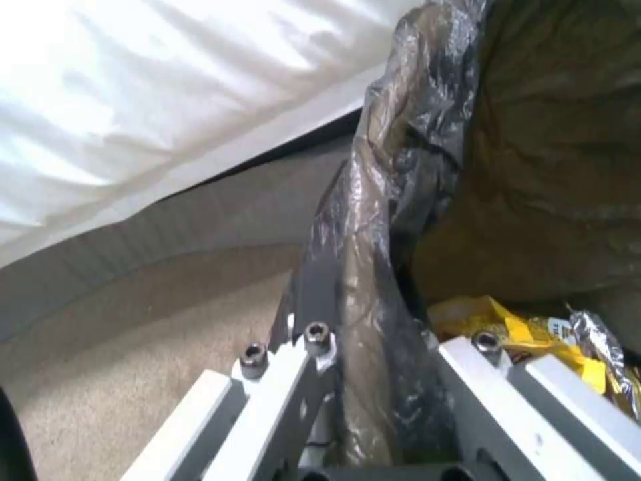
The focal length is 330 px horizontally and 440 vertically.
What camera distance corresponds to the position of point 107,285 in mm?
714

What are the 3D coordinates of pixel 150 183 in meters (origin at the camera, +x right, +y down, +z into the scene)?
(-0.210, -0.053, 0.406)

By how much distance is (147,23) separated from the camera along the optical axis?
310 mm

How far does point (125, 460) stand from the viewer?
527 mm

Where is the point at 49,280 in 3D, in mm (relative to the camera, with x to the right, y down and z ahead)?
(-544, 61, 654)

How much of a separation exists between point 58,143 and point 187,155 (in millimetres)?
132

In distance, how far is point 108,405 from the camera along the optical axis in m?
0.577

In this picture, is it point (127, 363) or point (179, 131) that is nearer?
point (179, 131)

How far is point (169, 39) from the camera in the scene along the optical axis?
1.049 ft

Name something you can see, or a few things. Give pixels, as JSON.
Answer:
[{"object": "yellow wrapper", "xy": [514, 327]}, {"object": "dark bag", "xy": [374, 267]}]

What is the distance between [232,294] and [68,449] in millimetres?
331

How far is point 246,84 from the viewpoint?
359 mm

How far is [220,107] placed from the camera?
0.368 metres

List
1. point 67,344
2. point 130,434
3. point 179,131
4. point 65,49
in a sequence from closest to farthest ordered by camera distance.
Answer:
point 65,49 < point 179,131 < point 130,434 < point 67,344

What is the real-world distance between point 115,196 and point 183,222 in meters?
0.222

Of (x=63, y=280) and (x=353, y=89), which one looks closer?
(x=353, y=89)

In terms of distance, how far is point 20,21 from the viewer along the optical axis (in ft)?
0.965

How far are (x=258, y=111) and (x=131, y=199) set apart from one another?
186 mm
